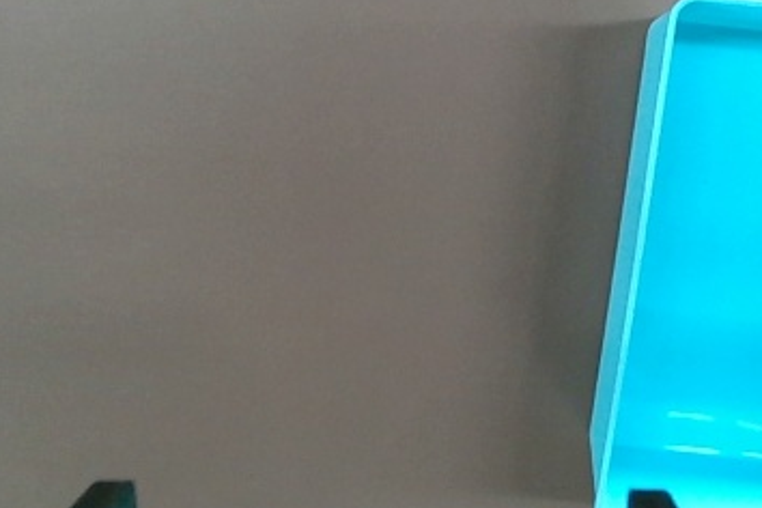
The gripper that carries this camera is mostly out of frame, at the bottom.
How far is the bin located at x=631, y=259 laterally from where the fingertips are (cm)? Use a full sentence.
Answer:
Seen from the wrist camera, the bin located at x=631, y=259 is offset from the fingertips by 12.3 centimetres right.
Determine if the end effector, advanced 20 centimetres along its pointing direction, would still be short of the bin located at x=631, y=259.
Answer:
Yes.
